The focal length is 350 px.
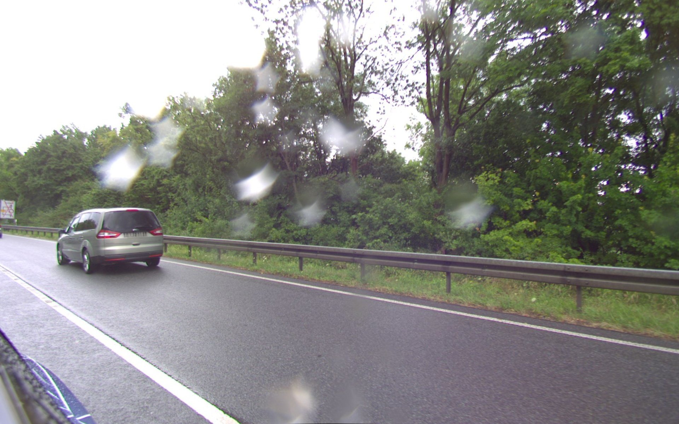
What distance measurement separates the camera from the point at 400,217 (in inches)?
426

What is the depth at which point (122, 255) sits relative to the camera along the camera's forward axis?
26.8ft

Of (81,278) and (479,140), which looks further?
(479,140)

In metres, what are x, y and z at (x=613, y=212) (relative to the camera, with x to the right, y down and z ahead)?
(5.86, 0.03, 7.42)

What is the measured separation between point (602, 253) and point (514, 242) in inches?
73.1

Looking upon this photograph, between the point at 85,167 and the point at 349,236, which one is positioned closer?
the point at 349,236

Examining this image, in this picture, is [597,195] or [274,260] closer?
[597,195]

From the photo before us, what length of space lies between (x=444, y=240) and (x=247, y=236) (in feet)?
25.9

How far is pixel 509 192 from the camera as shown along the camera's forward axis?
10.1 m

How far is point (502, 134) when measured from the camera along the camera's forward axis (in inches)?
417

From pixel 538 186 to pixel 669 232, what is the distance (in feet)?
8.79

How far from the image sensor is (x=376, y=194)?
12.4 meters

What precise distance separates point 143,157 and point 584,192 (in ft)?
96.5

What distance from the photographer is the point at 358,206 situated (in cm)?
1283

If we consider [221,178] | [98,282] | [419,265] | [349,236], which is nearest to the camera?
[419,265]

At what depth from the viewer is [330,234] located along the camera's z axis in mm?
11808

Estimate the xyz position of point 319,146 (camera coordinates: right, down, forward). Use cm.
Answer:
(-84, -359, 2018)

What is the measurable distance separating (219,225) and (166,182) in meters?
8.20

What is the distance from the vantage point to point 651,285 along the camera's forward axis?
457cm

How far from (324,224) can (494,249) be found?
592 cm

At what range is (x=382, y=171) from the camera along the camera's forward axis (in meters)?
17.8

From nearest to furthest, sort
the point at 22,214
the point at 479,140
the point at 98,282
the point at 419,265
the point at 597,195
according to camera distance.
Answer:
1. the point at 419,265
2. the point at 597,195
3. the point at 98,282
4. the point at 479,140
5. the point at 22,214

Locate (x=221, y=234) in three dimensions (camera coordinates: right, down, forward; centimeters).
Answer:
(-514, 106, 1609)
